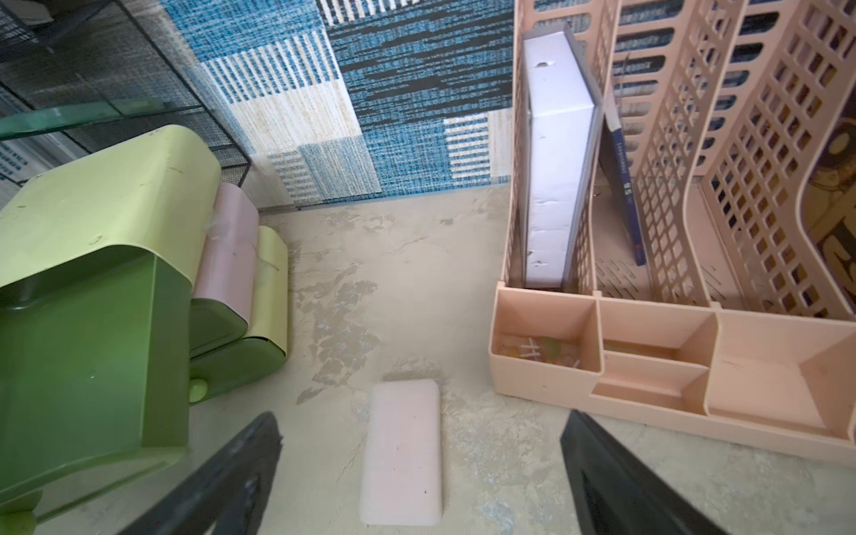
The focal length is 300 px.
The fingertips would draw level with the peach desk organizer seen at (x=700, y=355) after a forward move of 12.5 centimetres.
To line up with the peach desk organizer seen at (x=700, y=355), the gripper must shift right.
